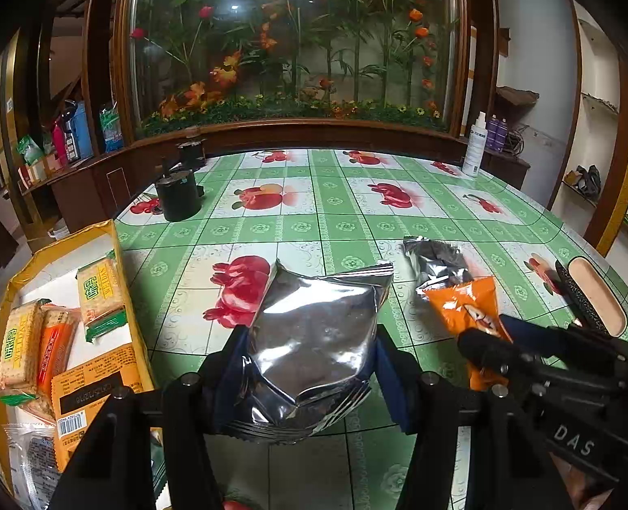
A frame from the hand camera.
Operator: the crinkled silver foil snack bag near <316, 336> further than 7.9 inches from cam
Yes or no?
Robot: no
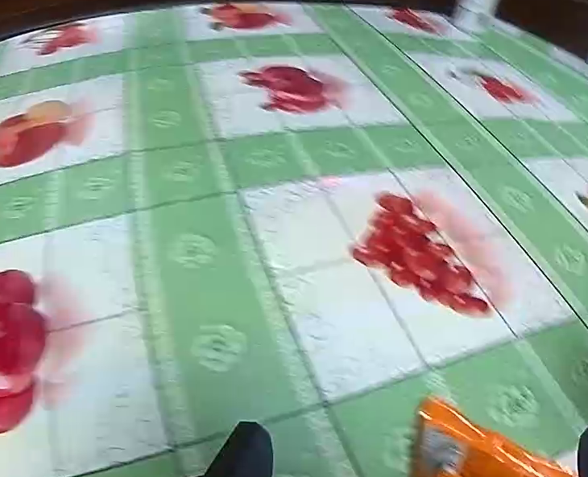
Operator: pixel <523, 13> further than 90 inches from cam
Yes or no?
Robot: no
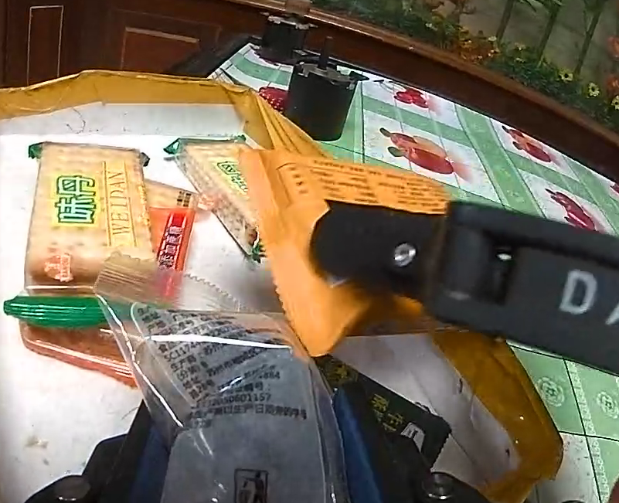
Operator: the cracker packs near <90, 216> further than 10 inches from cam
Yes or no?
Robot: no
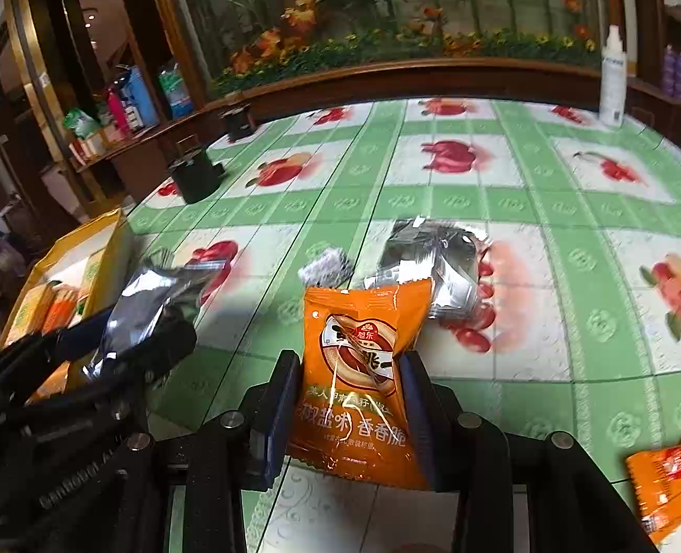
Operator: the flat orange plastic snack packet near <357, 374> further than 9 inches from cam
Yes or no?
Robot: no
